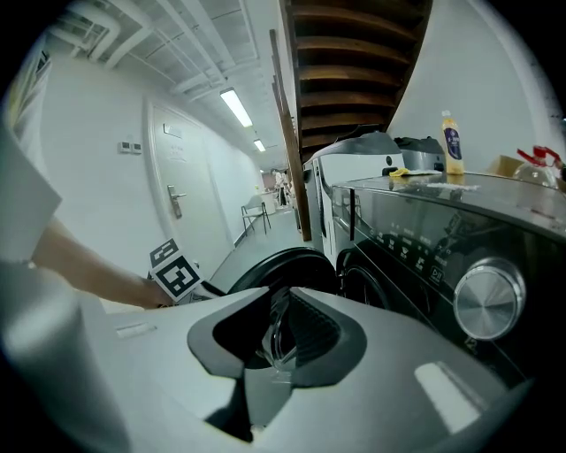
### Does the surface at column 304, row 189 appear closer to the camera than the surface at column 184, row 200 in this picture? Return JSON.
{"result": false}

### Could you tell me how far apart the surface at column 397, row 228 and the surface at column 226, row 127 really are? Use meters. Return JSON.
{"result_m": 3.58}

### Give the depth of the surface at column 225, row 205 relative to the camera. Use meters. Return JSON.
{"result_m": 2.25}

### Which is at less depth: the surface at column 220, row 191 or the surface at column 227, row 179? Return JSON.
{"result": "surface at column 220, row 191"}

